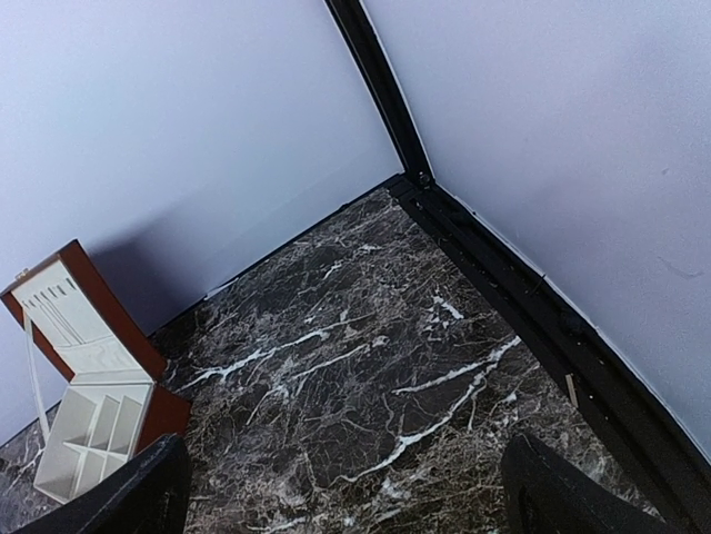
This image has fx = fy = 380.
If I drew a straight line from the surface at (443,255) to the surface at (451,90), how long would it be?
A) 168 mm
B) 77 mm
A
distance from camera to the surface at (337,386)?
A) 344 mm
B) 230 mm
A
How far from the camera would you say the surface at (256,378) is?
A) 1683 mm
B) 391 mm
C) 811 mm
B
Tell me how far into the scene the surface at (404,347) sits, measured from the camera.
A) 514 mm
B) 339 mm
B
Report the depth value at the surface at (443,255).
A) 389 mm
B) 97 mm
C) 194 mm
A
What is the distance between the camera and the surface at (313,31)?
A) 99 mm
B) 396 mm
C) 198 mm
B
